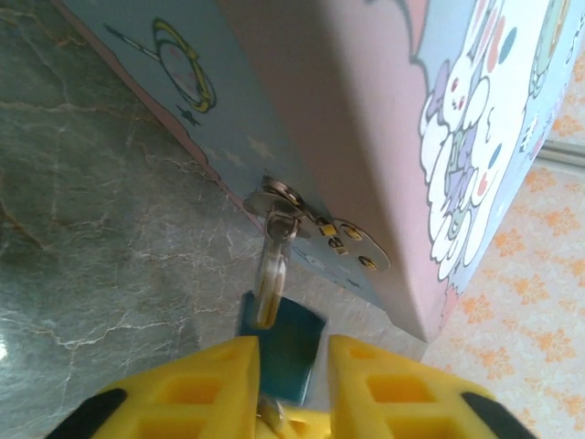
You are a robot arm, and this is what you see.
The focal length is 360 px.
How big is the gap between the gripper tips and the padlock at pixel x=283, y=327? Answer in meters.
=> Close to 0.007 m.
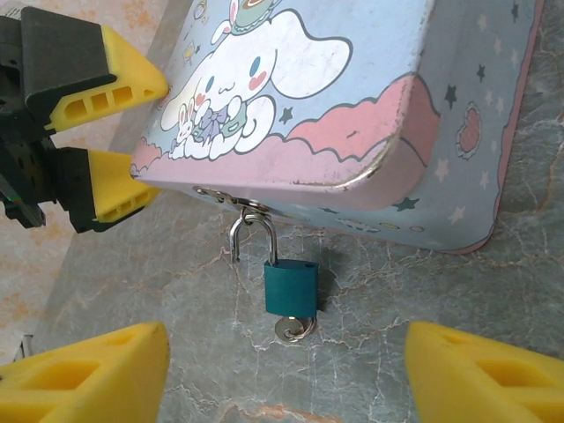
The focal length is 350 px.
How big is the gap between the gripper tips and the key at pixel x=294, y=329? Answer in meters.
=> Close to 0.080 m.
